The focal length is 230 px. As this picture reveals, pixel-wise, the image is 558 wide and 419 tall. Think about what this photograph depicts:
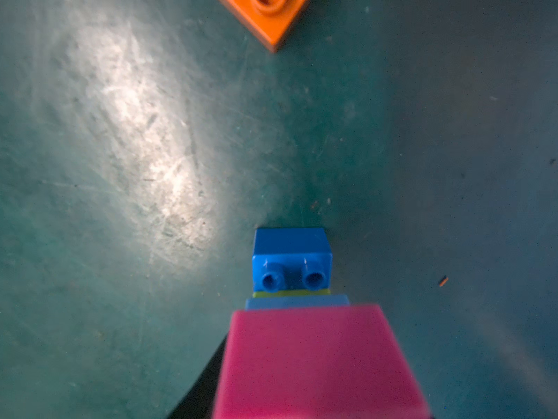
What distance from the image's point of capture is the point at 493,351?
0.15 meters

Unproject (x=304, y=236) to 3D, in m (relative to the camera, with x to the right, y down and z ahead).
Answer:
(0.011, 0.011, 0.100)

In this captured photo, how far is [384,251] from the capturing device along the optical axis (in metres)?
0.12

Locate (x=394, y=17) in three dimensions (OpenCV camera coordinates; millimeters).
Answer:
(41, -63, 79)

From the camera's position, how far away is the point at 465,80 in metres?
0.09

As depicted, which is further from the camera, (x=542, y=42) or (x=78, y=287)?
(x=78, y=287)

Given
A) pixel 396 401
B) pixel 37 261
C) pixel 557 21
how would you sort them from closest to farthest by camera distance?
pixel 396 401 < pixel 557 21 < pixel 37 261

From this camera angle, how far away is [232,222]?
0.11 metres

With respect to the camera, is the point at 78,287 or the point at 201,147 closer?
the point at 201,147

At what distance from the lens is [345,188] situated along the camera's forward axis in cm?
10.2

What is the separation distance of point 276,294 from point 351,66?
84mm

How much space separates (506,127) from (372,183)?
61mm

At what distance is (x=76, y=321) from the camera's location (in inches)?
4.92

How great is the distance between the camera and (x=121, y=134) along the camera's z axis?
0.09 metres

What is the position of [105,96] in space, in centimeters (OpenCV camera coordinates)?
(-6.2, -3.8, 8.7)

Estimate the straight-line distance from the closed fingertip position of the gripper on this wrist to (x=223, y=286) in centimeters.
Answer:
4.4

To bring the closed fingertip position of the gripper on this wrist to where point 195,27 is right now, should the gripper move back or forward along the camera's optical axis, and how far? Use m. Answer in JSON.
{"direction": "back", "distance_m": 0.017}

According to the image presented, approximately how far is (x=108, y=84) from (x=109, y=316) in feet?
0.34

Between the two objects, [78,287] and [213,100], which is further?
[78,287]

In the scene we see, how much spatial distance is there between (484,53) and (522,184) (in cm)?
6.2

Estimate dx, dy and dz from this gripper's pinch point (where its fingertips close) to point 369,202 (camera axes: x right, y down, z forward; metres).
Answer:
(0.035, -0.052, 0.009)

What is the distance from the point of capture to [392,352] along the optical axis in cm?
5.6

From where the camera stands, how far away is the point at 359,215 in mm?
108

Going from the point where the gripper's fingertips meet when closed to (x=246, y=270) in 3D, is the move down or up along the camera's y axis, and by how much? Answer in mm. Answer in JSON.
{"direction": "up", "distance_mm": 21}

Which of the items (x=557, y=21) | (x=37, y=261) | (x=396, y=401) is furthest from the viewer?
(x=37, y=261)

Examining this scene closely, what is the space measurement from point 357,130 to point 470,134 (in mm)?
50

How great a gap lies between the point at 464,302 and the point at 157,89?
18.2cm
